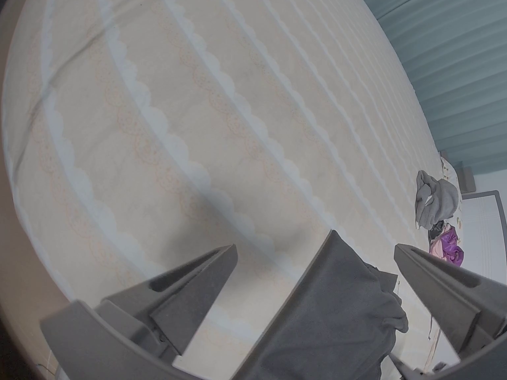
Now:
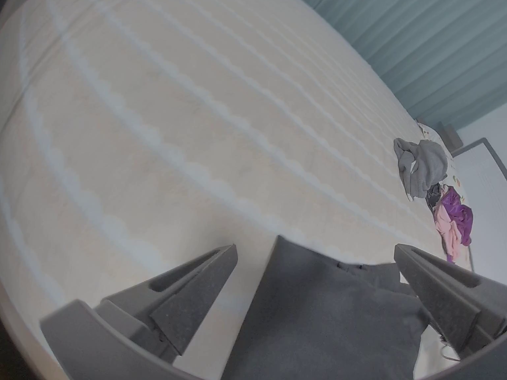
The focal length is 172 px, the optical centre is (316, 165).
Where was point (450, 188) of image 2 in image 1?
[452, 227]
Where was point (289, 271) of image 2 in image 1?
[334, 258]
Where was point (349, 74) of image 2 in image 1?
[397, 99]
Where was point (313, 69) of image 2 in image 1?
[373, 90]
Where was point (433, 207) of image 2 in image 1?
[432, 240]
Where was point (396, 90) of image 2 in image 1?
[429, 119]
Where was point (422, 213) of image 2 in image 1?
[422, 242]
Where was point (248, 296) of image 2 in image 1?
[303, 271]
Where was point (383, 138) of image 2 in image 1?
[411, 167]
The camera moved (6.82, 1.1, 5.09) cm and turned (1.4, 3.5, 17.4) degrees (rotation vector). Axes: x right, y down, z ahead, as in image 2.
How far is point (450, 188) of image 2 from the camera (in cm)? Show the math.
Match in image 1: (452, 227)
Lens distortion: too large to triangulate
Depth by eye ≈ 54.9 cm
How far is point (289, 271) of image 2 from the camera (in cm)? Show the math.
Match in image 1: (334, 258)
Lens distortion: too large to triangulate
Depth by eye ≈ 13.9 cm
